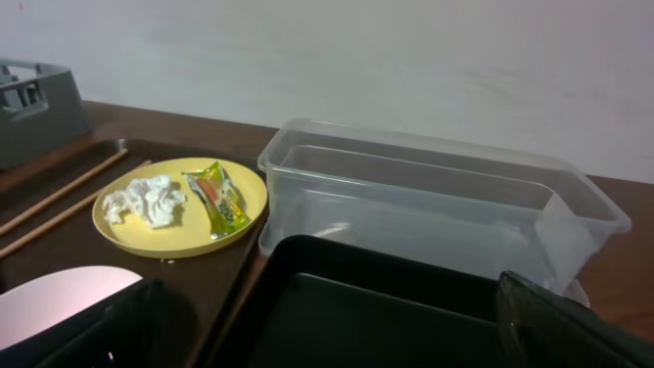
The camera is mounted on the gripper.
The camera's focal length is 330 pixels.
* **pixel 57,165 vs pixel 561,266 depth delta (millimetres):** 133
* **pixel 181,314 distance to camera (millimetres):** 273
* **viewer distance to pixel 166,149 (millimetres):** 508
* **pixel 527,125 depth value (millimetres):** 547
